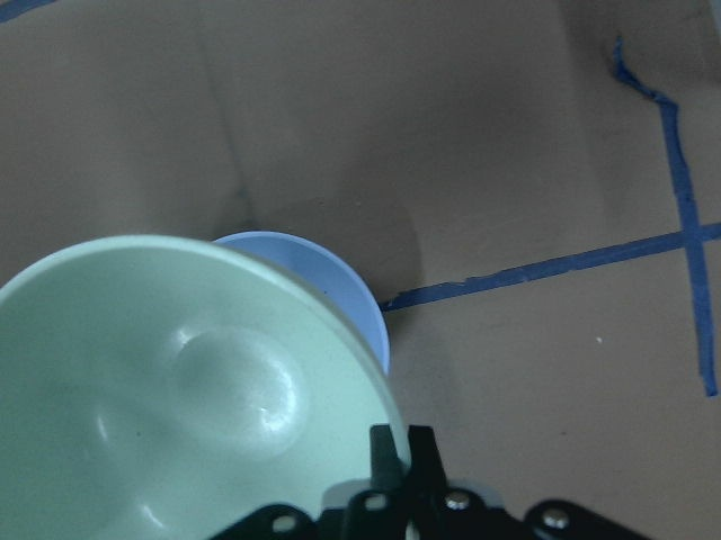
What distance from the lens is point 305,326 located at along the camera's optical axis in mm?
183

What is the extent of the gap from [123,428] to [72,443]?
18mm

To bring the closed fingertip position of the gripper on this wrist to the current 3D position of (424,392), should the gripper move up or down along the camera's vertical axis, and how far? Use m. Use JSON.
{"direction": "down", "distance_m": 0.022}

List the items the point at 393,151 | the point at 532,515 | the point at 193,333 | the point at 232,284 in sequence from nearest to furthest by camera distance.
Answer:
the point at 532,515
the point at 232,284
the point at 193,333
the point at 393,151

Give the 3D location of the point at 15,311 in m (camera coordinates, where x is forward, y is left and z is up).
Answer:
(0.154, 0.103, -0.012)

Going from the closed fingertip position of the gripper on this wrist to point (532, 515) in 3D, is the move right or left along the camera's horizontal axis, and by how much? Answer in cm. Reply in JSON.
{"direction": "right", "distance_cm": 2.3}

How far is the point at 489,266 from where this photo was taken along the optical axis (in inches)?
12.56

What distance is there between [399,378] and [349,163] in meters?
0.14

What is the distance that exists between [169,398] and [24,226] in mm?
231

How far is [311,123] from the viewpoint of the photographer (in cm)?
31.5

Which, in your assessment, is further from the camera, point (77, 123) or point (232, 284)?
point (77, 123)

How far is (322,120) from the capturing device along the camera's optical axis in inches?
12.37

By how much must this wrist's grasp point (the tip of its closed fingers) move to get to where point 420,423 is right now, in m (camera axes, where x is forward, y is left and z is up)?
(0.186, -0.026, -0.044)

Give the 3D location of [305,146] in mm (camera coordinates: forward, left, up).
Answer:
(319, 35, 75)

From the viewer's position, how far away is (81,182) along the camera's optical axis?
34.2 centimetres

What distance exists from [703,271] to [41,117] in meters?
0.42

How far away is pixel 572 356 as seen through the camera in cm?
32.4

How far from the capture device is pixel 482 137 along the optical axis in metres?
0.30

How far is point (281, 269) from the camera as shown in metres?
0.15

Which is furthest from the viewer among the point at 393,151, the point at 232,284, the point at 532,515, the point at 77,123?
the point at 77,123

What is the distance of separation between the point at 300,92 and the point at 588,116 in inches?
6.56

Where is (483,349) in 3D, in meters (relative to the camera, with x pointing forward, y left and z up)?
(0.330, -0.076, -0.050)

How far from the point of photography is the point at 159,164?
0.33 metres

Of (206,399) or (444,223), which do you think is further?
(444,223)

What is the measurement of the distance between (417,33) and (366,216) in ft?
0.36

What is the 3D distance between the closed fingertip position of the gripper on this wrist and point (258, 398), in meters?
0.07

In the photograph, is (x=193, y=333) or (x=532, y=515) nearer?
(x=532, y=515)
